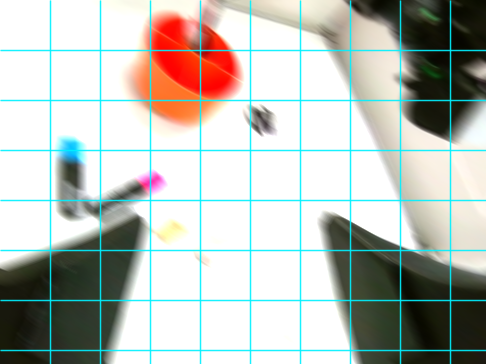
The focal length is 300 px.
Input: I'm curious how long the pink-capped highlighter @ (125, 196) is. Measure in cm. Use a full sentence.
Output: Judging from the image, the pink-capped highlighter @ (125, 196) is about 10.5 cm long.
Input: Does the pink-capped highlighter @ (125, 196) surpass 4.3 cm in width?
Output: no
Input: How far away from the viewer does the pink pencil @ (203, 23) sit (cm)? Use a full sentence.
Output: The z-distance from the camera to the pink pencil @ (203, 23) is 41.8 cm.
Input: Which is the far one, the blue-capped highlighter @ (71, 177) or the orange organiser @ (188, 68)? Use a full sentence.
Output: Of the blue-capped highlighter @ (71, 177) and the orange organiser @ (188, 68), the camera is farther from the orange organiser.
